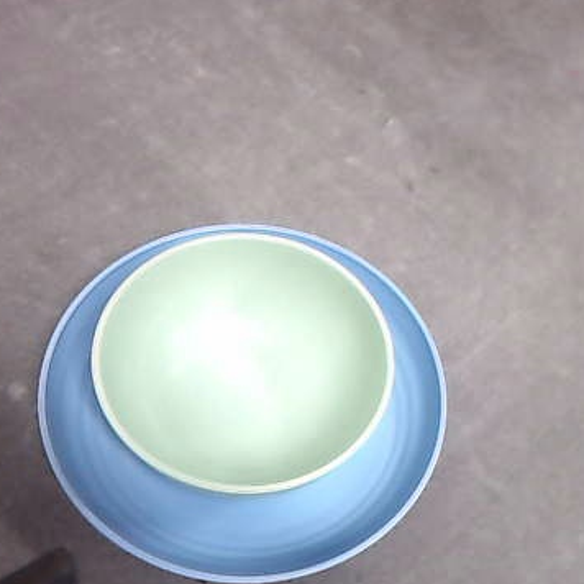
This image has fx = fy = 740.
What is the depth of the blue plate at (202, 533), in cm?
36.4
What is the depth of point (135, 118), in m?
0.478
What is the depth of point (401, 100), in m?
0.522
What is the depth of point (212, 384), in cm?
39.3
